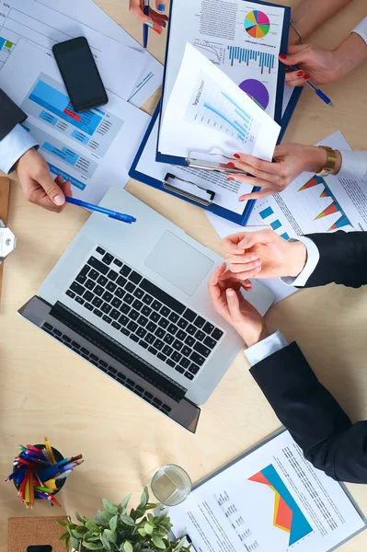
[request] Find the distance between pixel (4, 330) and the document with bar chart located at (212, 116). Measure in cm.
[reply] 52
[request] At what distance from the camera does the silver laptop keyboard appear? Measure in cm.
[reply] 133
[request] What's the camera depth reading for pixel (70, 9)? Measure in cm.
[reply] 137
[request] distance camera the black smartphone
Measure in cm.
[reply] 136
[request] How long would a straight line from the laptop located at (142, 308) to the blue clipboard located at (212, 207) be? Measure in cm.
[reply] 22
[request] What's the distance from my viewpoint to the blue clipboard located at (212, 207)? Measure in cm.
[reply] 136
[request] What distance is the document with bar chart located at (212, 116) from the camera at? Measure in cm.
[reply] 125
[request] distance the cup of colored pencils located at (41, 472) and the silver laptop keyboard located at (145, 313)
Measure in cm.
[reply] 32
